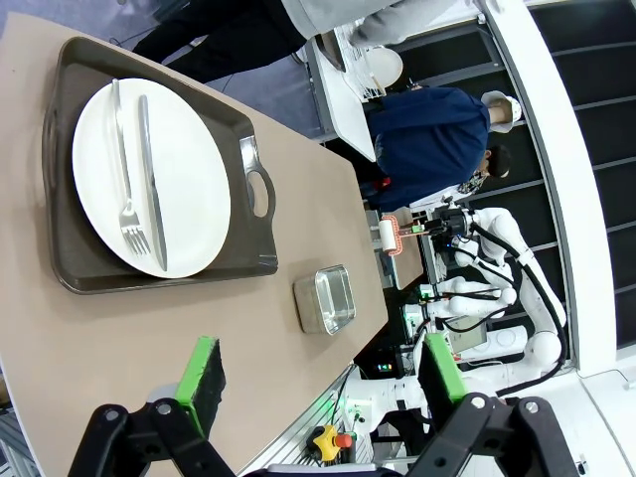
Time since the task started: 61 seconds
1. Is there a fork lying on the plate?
Yes, there is a fork lying on the plate.
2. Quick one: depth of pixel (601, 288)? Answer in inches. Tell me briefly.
131.5 inches.
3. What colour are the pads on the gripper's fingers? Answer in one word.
Green
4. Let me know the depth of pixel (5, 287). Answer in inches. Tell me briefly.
About 8.8 inches from the camera.
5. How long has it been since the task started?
It has been 61 seconds since the task started.
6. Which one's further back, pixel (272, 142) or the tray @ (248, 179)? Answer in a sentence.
My answer is pixel (272, 142).
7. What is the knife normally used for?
It is normally used for cutting food.
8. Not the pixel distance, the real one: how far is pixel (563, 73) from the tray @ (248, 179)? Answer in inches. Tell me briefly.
Somewhere around 176.2 inches.
